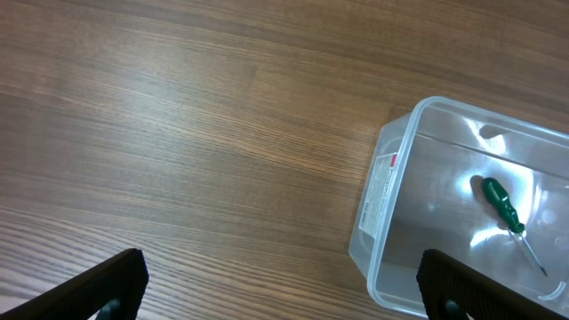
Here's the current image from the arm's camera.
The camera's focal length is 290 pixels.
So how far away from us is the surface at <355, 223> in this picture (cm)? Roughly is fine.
Roughly 34 cm

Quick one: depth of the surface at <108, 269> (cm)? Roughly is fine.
Roughly 8 cm

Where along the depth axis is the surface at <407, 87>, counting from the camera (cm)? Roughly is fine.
Roughly 35 cm

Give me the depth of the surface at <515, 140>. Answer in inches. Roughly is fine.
Roughly 14 in

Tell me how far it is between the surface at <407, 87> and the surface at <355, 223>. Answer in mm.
Roughly 174 mm

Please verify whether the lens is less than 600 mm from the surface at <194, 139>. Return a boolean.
True

